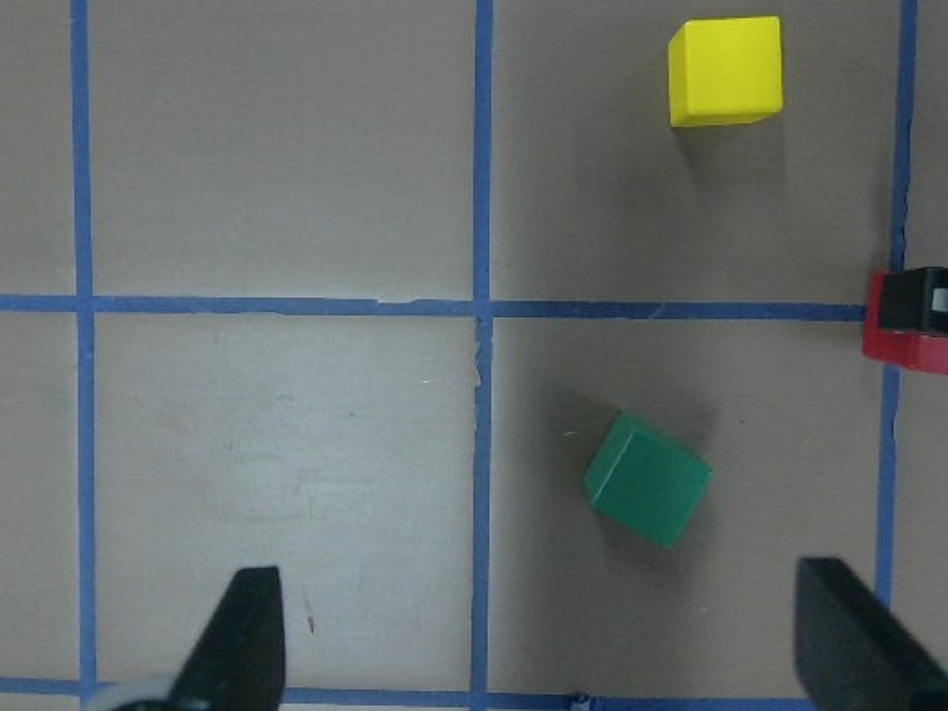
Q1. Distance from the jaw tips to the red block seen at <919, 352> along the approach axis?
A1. roughly 10.9 inches

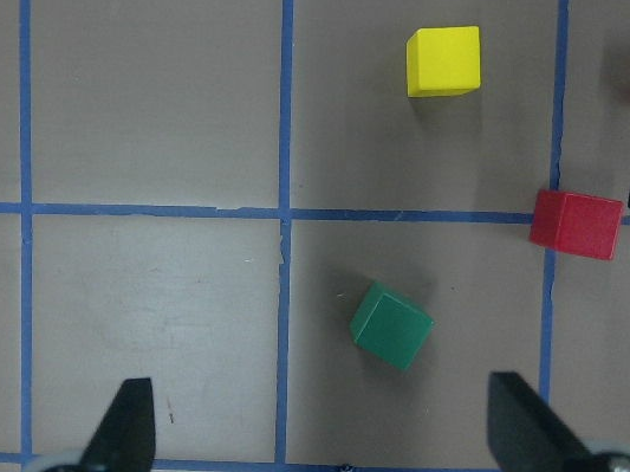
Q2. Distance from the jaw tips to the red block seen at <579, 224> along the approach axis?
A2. roughly 11.1 inches

